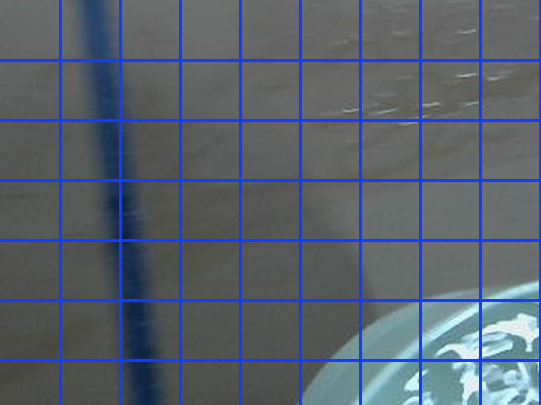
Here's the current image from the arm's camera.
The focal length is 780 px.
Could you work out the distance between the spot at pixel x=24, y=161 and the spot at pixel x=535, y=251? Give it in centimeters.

Close to 16.9 centimetres.

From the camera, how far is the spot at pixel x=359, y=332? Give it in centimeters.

I'd say 25.5 centimetres.

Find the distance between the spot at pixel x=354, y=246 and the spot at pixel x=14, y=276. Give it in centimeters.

roughly 10.6 centimetres

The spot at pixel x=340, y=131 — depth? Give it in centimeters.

I'd say 25.2 centimetres.

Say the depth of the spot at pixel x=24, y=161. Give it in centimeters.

Around 23.0 centimetres.

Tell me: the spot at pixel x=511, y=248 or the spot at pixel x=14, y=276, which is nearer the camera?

The spot at pixel x=14, y=276 is closer.

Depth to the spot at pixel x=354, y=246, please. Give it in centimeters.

About 25.4 centimetres.

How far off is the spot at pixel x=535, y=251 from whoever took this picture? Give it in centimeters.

I'd say 26.9 centimetres.

